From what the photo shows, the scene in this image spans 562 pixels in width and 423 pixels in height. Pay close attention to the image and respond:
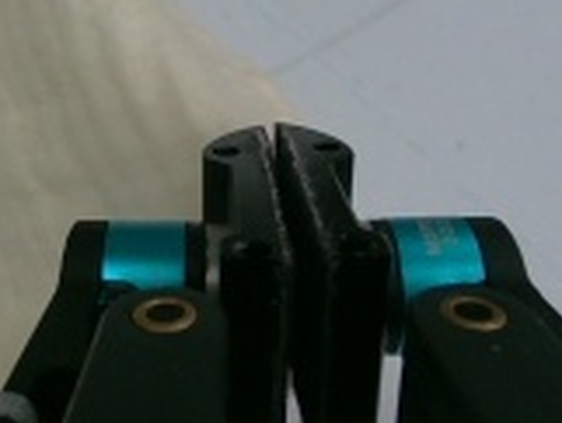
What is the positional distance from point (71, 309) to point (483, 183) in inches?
6.99

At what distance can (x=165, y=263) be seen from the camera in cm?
8.2

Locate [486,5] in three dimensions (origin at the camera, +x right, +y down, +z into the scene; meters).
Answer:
(0.072, -0.074, 0.276)

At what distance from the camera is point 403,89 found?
0.247m

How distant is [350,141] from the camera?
0.763 ft

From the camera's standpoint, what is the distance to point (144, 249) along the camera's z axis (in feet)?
0.274

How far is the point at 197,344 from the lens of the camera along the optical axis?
6.6 cm

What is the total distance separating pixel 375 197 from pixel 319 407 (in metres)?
0.144

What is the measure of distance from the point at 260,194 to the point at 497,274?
2.7 cm

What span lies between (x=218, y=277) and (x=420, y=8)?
0.212 m

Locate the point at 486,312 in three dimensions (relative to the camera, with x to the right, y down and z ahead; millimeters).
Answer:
(19, 9, 75)

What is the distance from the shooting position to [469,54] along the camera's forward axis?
10.31 inches

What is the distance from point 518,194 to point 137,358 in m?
0.190

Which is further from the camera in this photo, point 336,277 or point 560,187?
point 560,187

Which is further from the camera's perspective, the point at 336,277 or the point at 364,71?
the point at 364,71

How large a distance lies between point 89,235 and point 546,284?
166 mm

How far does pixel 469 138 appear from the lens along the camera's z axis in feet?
0.794

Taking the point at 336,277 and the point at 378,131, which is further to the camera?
the point at 378,131

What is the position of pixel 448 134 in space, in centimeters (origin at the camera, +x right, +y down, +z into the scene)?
(5.1, -2.4, 24.1)

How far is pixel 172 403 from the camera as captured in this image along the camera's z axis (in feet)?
0.196

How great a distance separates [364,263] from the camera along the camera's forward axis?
80 mm
